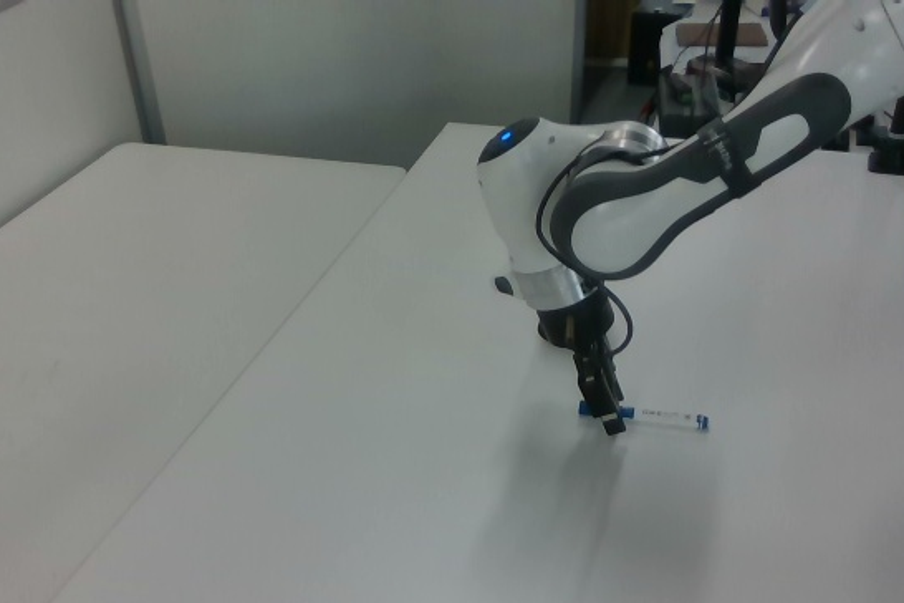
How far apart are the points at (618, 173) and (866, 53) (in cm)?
20.9
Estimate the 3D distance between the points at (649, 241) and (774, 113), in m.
0.140
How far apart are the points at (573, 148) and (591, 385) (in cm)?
24.6
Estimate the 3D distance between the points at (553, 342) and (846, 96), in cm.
37.6
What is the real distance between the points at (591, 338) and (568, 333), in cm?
2.5
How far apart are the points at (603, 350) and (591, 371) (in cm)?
4.0
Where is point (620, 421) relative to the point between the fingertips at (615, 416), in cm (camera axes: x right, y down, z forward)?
-0.3, 0.5, -3.8
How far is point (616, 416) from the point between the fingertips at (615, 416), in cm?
4.2
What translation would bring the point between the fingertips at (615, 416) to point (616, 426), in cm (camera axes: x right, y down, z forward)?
-0.8, 1.0, -4.2
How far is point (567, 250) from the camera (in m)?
0.904
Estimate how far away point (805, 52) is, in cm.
81.0
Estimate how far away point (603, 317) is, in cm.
105.2
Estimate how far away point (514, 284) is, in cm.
106.2
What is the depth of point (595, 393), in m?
1.064
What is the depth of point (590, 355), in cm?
106.5
